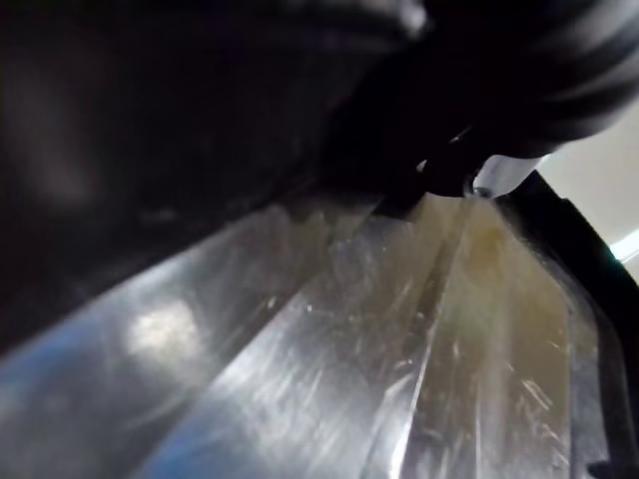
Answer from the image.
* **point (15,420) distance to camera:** 3.9 in
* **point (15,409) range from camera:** 4.0 in
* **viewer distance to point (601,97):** 3.9 in
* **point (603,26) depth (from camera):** 3.8 in
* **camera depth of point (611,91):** 3.9 in
